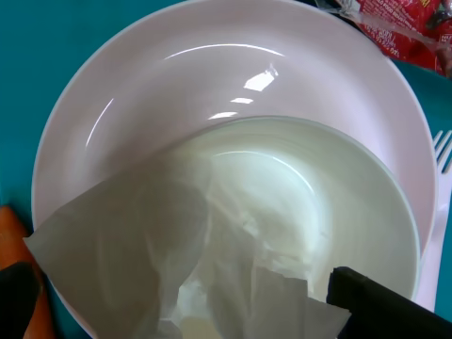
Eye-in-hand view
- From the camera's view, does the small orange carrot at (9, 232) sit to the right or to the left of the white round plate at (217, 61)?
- left
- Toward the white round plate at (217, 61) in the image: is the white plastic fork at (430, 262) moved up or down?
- up
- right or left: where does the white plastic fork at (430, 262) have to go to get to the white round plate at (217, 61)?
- left
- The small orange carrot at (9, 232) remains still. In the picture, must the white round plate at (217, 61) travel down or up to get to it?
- down
